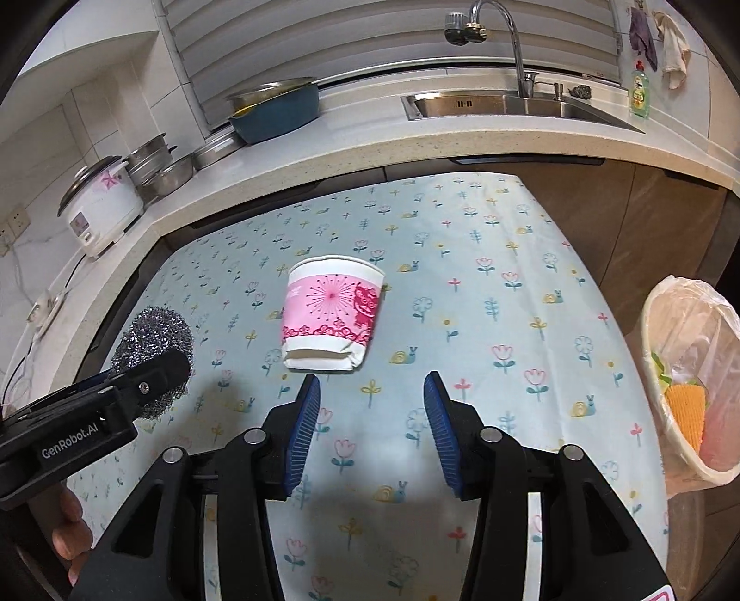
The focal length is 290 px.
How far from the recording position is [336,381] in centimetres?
20.7

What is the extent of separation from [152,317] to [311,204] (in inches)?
13.30

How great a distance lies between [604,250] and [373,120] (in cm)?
58.1

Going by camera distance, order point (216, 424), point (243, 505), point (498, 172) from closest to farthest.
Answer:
point (243, 505), point (216, 424), point (498, 172)

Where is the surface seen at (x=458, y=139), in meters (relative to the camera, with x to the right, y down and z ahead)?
(0.126, -0.251, 0.353)

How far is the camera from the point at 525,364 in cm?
17.7

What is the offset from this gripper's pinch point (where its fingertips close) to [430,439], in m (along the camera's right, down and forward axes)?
(0.035, 0.043, 0.034)

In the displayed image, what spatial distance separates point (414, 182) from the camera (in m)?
0.391

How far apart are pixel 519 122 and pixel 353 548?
0.563 meters

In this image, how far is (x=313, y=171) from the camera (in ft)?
1.334

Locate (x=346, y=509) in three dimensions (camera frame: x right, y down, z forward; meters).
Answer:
(-0.015, 0.121, 0.143)

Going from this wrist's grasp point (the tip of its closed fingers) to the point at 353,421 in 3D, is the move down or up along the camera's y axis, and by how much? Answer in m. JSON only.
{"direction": "down", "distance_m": 0.038}

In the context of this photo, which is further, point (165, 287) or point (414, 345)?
point (165, 287)

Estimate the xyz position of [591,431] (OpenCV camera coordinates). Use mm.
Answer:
(140, 77, 131)

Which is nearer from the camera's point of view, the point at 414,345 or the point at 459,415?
the point at 459,415

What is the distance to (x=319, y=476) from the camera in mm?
161

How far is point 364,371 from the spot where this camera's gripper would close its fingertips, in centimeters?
7.9

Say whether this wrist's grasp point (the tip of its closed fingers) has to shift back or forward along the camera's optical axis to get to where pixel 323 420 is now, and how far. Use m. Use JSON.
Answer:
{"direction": "forward", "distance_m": 0.060}

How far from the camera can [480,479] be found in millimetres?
64

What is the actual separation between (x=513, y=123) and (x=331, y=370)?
45.4 centimetres

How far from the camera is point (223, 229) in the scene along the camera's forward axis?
47.4 cm

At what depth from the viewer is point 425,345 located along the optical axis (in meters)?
0.209

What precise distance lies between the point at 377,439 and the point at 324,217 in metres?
0.306

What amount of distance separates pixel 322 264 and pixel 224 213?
35.9 centimetres

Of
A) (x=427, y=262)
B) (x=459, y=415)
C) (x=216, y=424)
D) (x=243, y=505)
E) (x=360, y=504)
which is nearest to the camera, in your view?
(x=243, y=505)

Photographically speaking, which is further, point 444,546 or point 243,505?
point 444,546

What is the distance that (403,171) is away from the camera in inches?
16.16
